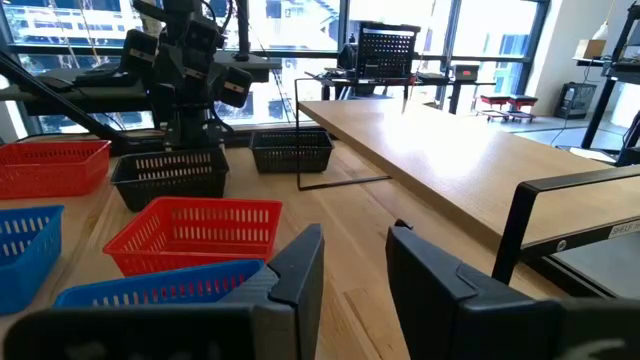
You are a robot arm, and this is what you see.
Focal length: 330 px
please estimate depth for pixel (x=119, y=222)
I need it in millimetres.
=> 437 millimetres
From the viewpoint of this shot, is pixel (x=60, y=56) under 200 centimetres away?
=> no
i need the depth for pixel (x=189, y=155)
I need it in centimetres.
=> 56.1 centimetres
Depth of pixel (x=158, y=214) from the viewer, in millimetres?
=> 381 millimetres
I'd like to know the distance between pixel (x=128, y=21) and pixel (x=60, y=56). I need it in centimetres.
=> 68.4 centimetres
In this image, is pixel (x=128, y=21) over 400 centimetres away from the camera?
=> no
